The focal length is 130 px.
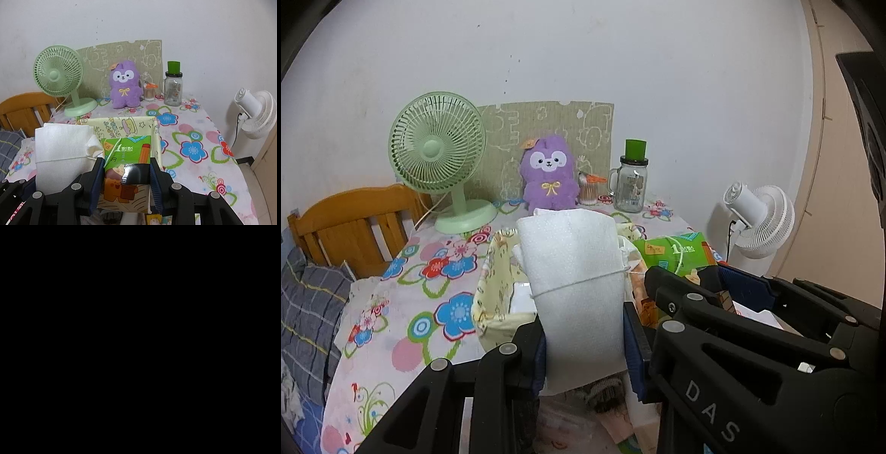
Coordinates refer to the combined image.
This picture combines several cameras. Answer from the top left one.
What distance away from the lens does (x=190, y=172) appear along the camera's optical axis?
26.6 centimetres

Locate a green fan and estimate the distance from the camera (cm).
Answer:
(58, 77), 40.9 cm

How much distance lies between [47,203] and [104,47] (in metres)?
0.65

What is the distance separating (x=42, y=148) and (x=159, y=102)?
1.770ft

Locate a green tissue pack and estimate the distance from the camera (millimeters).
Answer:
[127,167], 100 millimeters

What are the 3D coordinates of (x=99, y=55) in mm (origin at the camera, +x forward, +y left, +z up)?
(589, 182, 286)

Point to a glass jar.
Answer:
[173, 88]

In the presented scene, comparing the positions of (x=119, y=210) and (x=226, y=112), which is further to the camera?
(x=226, y=112)

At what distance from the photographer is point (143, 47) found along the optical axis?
57.6 cm

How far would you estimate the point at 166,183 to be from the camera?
7.8 centimetres

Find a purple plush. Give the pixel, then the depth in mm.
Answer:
(125,84), 543 mm

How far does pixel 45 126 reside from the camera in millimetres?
106

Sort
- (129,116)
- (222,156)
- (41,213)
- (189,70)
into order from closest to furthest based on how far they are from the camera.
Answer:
(41,213) < (222,156) < (129,116) < (189,70)

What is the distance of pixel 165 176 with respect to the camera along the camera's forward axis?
0.284ft

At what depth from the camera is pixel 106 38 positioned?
548 mm

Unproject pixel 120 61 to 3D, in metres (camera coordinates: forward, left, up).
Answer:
(0.608, 0.083, 0.248)

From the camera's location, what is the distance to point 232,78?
614 millimetres

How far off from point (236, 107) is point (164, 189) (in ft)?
2.94

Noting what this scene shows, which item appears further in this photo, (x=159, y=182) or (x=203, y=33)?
(x=203, y=33)

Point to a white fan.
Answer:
(256, 112)

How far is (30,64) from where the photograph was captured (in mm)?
568

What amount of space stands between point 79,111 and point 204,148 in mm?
507

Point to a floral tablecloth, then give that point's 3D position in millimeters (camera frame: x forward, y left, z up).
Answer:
(193, 148), at (334, -156, -96)
